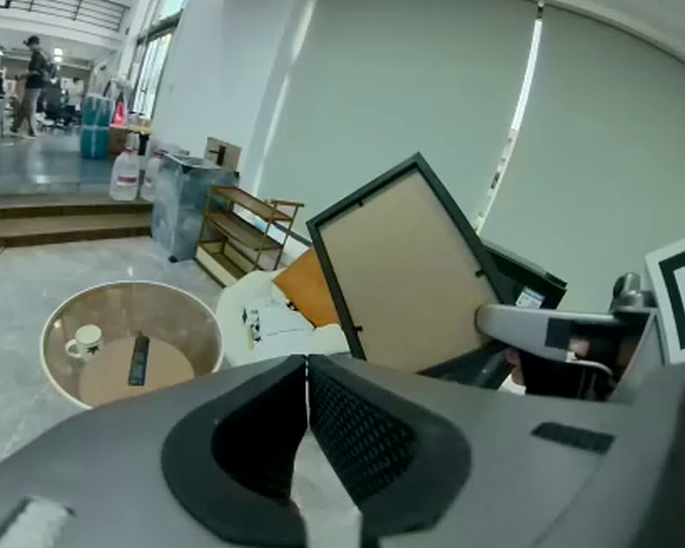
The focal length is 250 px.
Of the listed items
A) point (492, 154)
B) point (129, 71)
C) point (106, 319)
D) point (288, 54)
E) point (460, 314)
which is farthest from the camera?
point (129, 71)

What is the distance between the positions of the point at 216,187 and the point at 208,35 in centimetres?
206.3

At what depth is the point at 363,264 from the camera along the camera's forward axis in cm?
27.1

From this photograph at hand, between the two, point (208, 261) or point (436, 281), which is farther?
point (208, 261)

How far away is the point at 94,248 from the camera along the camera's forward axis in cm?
139.8

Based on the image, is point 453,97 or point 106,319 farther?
point 453,97

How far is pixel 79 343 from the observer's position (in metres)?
0.45

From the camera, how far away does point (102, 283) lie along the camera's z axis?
121.0 cm

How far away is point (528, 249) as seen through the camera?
4.193ft

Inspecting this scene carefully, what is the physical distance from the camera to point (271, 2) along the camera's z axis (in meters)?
1.37

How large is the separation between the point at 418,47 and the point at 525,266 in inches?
62.36

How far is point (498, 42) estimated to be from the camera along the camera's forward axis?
1.05 m

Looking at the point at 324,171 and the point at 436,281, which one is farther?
the point at 324,171

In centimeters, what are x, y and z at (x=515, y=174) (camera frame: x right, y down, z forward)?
(96.5, -50.4, 121.2)

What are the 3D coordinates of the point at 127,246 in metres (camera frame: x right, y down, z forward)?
(-1.747, -0.172, 1.616)

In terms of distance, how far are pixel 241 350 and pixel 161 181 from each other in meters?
1.57

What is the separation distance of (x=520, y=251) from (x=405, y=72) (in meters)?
1.32

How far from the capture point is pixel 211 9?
5.479 ft

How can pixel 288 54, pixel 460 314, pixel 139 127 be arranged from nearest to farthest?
pixel 460 314, pixel 288 54, pixel 139 127

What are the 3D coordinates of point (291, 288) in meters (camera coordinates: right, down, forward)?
(-0.300, 0.088, 1.484)

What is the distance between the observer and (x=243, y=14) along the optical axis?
152.4 cm

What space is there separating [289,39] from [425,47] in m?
1.10

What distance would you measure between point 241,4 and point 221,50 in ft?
1.77
